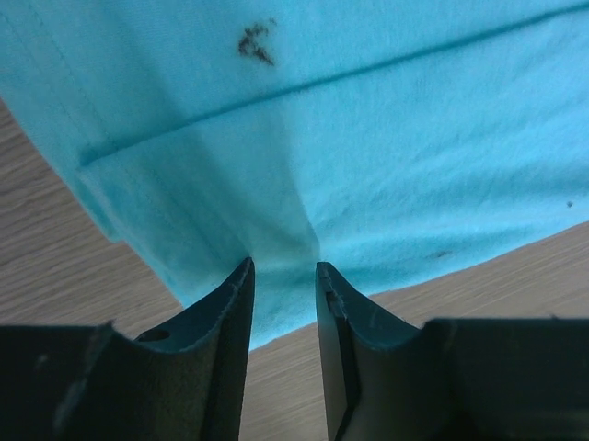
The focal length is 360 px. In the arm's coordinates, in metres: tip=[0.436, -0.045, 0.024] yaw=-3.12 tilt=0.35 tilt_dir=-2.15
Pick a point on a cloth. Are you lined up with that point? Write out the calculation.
Cloth: at (399, 141)
Spot straight below the gripper: (285, 260)
Error right in the image ≈ 0.042 m
Error up in the image ≈ 0.050 m
Image right, in the arm's axes = (cos(yaw), sin(yaw)) = (cos(-3.12), sin(-3.12)) = (-1.000, -0.022)
Image up, in the arm's axes = (-sin(yaw), cos(yaw)) = (0.022, -1.000)
Move = error right × image right + error up × image up = 0.042 × (-1.000, -0.022) + 0.050 × (0.022, -1.000) = (-0.041, -0.051) m
Goal = tip + move = (0.436, -0.045) + (-0.041, -0.051) = (0.395, -0.096) m
Length of the move = √((-0.041)² + (-0.051)²) = 0.065 m
Lined up (within 0.02 m)? 0.065 ≥ 0.02, so no
